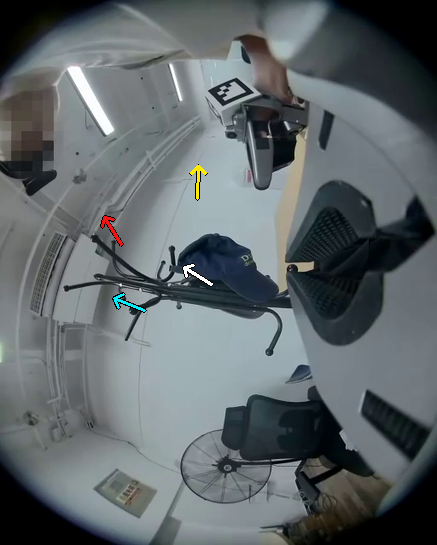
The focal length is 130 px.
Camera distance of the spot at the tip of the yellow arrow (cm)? 200.8 centimeters
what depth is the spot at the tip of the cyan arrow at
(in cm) 139.4 centimeters
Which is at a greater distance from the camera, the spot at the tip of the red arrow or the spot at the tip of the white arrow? the spot at the tip of the red arrow
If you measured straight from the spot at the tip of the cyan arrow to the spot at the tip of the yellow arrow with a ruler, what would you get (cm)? 260.0 centimeters
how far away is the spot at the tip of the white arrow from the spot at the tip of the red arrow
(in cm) 163.2 centimeters
